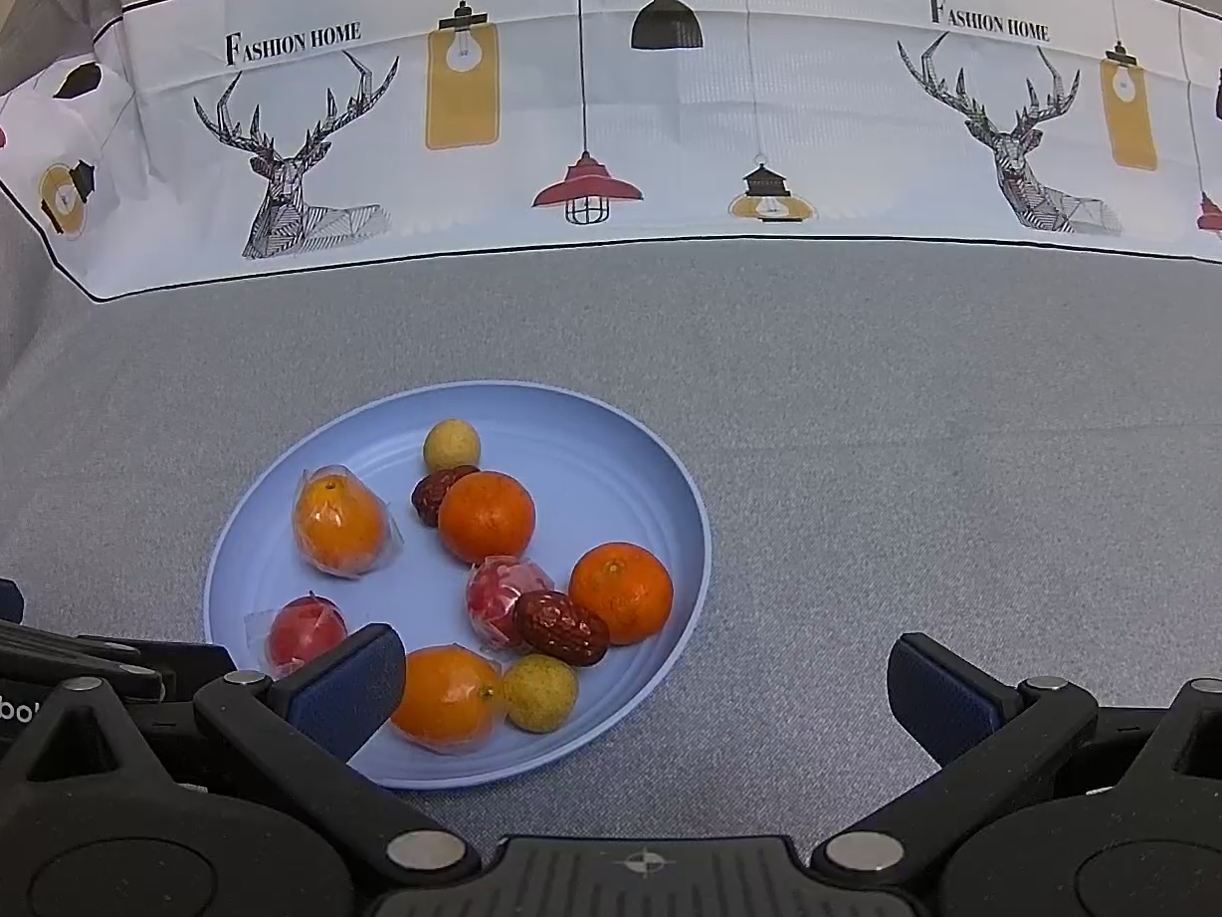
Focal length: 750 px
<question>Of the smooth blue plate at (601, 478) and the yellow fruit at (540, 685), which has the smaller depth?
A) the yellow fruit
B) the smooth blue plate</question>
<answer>A) the yellow fruit</answer>
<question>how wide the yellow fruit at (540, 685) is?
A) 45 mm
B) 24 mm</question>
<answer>B) 24 mm</answer>
